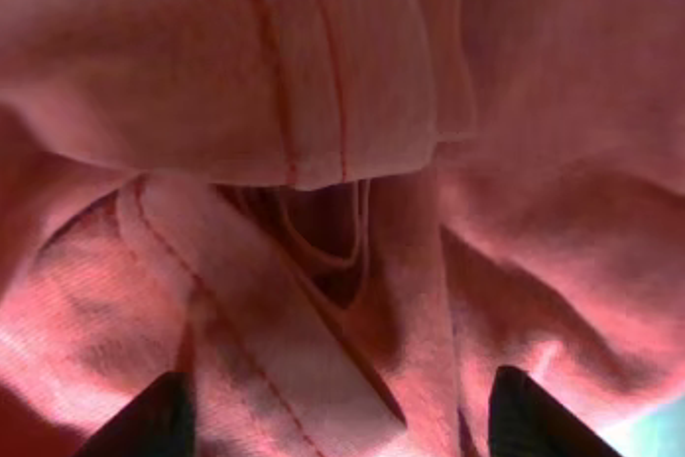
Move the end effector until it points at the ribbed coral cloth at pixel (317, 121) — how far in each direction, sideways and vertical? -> 2 mm to the left, then 44 mm up
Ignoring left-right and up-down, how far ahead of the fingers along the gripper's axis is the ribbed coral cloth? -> 10 mm
